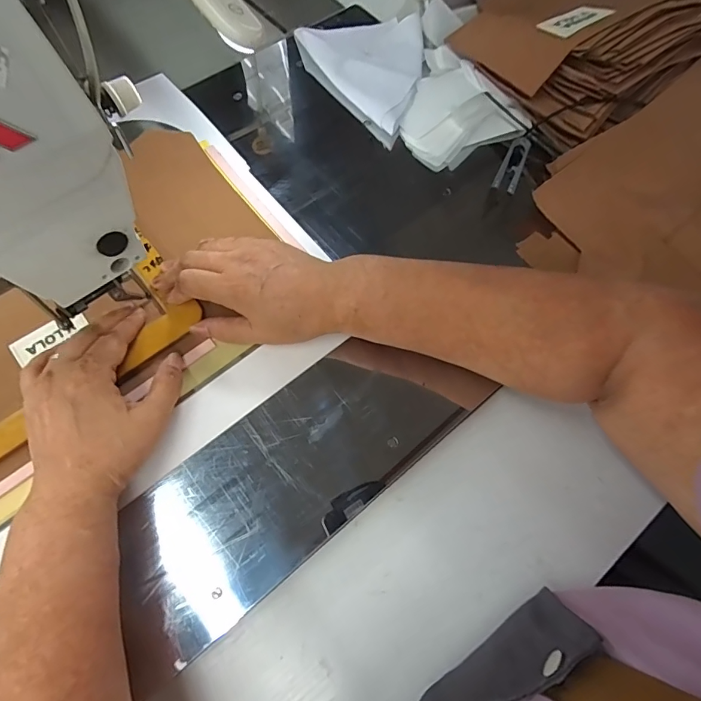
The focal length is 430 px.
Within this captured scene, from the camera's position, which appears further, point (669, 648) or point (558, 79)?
point (558, 79)

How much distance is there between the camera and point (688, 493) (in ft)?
0.758

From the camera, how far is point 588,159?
40.2cm

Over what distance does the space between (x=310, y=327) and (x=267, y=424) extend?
0.275 ft

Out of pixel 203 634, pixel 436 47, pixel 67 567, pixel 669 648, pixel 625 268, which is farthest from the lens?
pixel 436 47

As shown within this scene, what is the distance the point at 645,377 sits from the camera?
9.83 inches

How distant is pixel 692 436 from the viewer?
0.222 m

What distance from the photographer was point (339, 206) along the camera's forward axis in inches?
16.50

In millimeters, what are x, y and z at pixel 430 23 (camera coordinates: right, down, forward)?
(91, -372, 488)

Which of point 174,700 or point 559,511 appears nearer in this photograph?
point 174,700

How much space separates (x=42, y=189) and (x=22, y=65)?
5.5 cm

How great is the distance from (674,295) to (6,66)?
351 millimetres

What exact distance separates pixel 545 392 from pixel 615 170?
0.822ft

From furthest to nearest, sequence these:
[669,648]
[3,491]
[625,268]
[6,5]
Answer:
[625,268] > [3,491] > [669,648] > [6,5]

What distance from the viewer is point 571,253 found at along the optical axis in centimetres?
39.6

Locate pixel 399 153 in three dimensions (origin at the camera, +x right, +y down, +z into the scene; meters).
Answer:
(0.053, -0.210, 0.457)

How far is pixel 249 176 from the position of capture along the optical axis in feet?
1.395

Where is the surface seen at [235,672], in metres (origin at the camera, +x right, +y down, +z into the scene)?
(-0.079, 0.221, 0.294)

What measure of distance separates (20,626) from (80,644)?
0.102 ft

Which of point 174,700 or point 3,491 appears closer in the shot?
point 174,700

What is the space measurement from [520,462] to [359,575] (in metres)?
0.155

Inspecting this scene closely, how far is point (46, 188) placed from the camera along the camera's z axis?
0.208 meters

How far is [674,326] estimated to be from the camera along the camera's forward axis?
247mm
